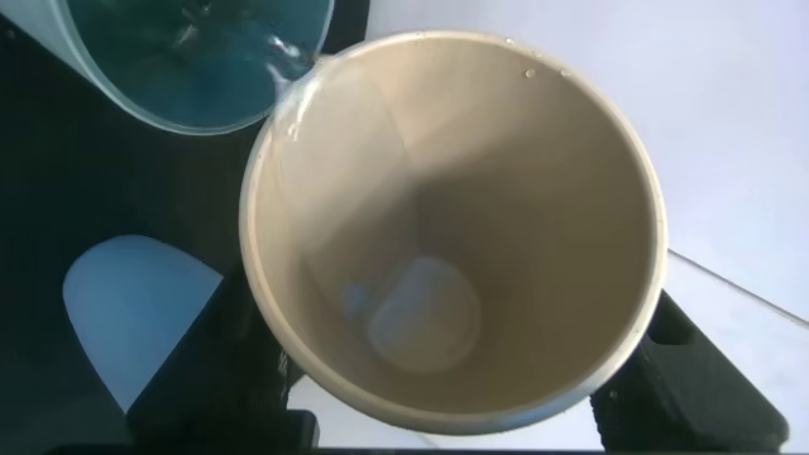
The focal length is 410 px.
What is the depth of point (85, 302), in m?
0.196
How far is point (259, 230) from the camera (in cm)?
7.3
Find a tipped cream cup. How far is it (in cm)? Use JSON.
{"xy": [450, 228], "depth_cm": 13.6}
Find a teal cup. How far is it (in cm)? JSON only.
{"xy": [190, 63], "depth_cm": 12.7}
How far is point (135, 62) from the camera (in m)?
0.124
